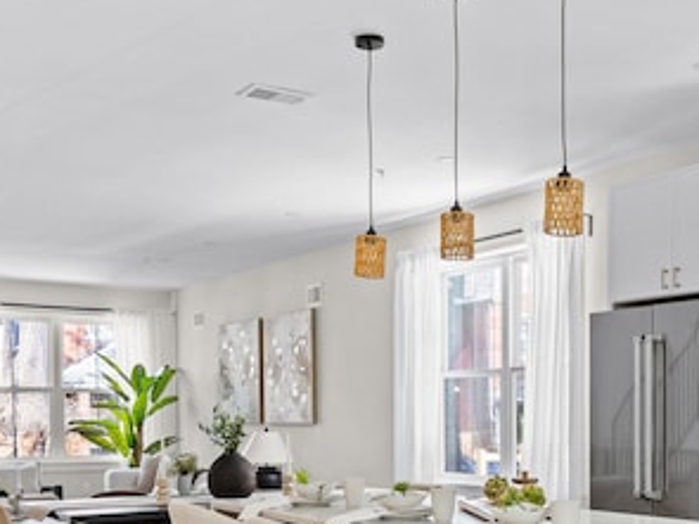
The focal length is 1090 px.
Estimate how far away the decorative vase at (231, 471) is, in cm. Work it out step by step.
Edges: (231, 449), (231, 499)
Actual span ≈ 22.8 cm
Span in pixels = 499 - 449 = 50 px
Depth = focal length * actual span / span in pixels = 1090 * 22.8 / 50 = 497.0 cm
